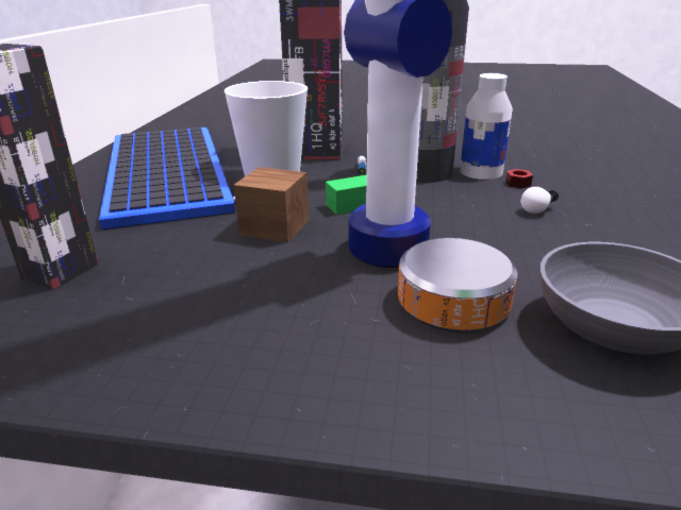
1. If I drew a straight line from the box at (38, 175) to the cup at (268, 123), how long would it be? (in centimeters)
24.2 centimetres
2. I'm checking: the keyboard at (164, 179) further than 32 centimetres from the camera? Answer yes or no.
yes
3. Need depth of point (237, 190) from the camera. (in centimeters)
48.8 centimetres
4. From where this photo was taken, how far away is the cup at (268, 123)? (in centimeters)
56.9 centimetres
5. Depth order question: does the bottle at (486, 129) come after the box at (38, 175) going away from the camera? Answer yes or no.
yes
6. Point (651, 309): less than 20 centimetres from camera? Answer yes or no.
no
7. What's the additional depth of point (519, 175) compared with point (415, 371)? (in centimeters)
27.0 centimetres
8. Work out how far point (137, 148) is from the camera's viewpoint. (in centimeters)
69.9 centimetres
